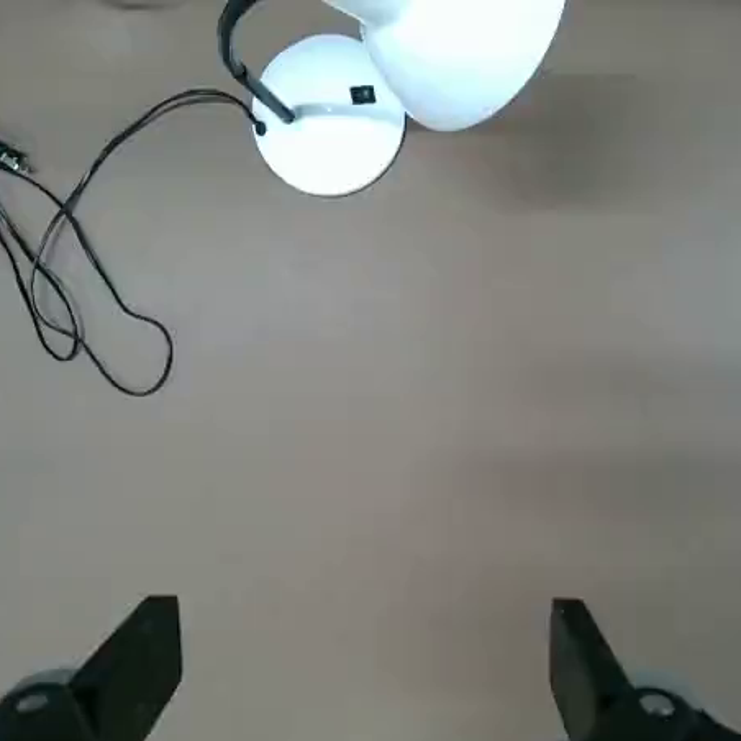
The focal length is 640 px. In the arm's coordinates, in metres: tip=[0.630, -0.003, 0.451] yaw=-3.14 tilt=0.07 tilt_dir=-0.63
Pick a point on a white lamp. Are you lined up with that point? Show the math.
White lamp: at (435, 61)
Going straight down, the gripper lands at: (429, 415)
Offset right in the image ≈ 0.012 m
Offset up in the image ≈ 0.200 m
Image right, in the arm's axes = (cos(yaw), sin(yaw)) = (cos(-3.14), sin(-3.14)) = (-1.000, -0.002)
Image up, in the arm's axes = (-sin(yaw), cos(yaw)) = (0.002, -1.000)
Move = offset right × image right + offset up × image up = 0.012 × (-1.000, -0.002) + 0.200 × (0.002, -1.000) = (-0.012, -0.200) m
Target = tip + move = (0.630, -0.003) + (-0.012, -0.200) = (0.618, -0.203) m
Length of the move = √((-0.012)² + (-0.200)²) = 0.200 m
Lined up (within 0.02 m)? 0.200 ≥ 0.02, so no
